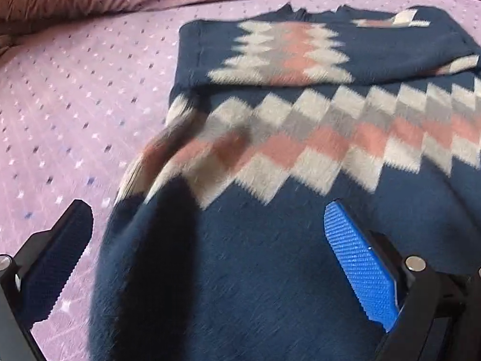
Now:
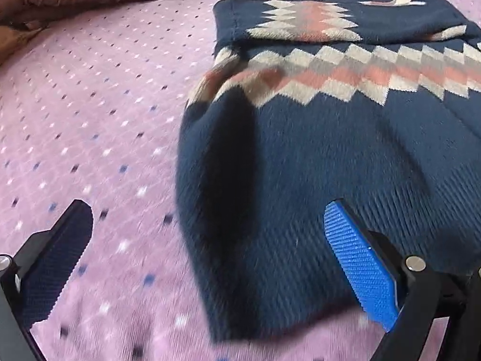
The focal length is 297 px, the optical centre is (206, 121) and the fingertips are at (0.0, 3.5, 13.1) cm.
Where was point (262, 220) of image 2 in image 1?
out of view
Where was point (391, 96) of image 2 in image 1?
[386, 178]
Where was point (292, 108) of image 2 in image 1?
[248, 211]
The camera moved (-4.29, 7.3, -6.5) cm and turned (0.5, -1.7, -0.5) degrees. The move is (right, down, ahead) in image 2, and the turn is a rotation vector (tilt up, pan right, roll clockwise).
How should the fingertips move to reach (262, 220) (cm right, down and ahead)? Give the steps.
Match in image 1: out of view, so can't triangulate
Estimated depth ≈ 18.0 cm
Right of the camera ≈ 3.6 cm
Down from the camera ≈ 6.4 cm
From the fingertips = (right, down, depth) - fingertips = (3.6, 6.4, 18.0) - (0.0, 3.5, 13.1) = (3.6, 2.9, 4.9) cm
Between the fingers? no
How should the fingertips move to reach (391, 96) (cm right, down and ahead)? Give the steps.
Match in image 1: (386, 178)
Lens distortion: too large to triangulate
Estimated depth ≈ 26.5 cm
Right of the camera ≈ 19.4 cm
Down from the camera ≈ -2.6 cm
From the fingertips = (right, down, depth) - fingertips = (19.4, -2.6, 26.5) - (0.0, 3.5, 13.1) = (19.4, -6.1, 13.4) cm
Between the fingers? no
